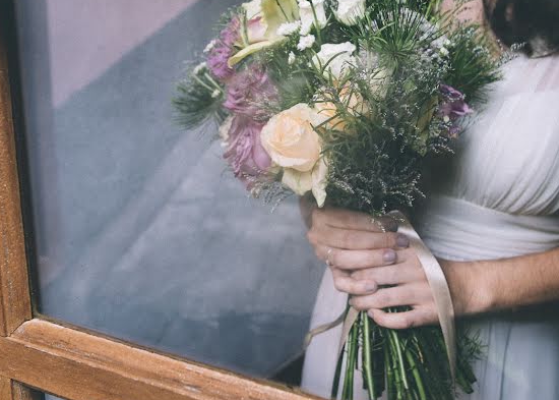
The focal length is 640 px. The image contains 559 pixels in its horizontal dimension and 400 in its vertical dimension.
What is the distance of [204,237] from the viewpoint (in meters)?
1.43

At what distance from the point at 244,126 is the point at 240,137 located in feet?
0.05

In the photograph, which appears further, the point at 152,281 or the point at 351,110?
the point at 152,281

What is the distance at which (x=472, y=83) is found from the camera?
79 cm

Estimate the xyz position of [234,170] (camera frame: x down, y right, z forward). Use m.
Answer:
(-0.04, -0.06, 0.90)

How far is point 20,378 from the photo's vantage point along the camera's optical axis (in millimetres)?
738

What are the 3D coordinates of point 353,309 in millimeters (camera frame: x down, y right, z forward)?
(152, 102, 891)

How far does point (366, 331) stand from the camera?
0.87m

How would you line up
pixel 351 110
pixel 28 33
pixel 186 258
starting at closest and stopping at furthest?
pixel 351 110 < pixel 28 33 < pixel 186 258

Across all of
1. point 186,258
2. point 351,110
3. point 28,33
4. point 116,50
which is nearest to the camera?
point 351,110

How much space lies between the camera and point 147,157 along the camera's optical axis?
1235 mm

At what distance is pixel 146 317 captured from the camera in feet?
4.36

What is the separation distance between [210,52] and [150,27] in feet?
1.20

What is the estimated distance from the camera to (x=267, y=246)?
1.19 metres

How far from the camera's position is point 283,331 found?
1313 mm

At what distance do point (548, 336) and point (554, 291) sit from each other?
0.07 meters

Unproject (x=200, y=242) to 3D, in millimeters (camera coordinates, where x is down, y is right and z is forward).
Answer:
(96, -177, 1452)

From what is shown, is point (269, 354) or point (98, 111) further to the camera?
point (98, 111)

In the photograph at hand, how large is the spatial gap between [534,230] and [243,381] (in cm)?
54

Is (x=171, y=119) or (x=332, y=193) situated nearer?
(x=332, y=193)

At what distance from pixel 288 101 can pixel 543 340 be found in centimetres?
45

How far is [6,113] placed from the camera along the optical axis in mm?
690

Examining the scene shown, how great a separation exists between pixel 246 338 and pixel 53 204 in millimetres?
442
